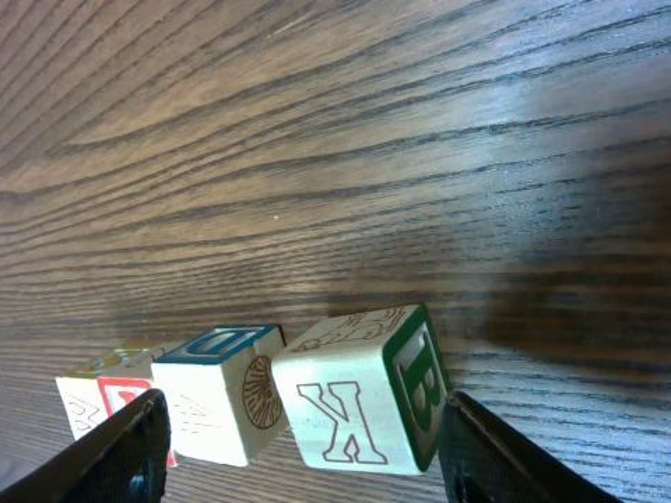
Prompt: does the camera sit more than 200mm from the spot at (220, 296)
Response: Nope.

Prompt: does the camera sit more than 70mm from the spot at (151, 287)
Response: Yep.

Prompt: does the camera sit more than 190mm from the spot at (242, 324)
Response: Nope.

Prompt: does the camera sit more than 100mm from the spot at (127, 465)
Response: Nope.

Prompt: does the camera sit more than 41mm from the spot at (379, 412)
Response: Yep.

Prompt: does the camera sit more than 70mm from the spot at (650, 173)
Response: Yep.

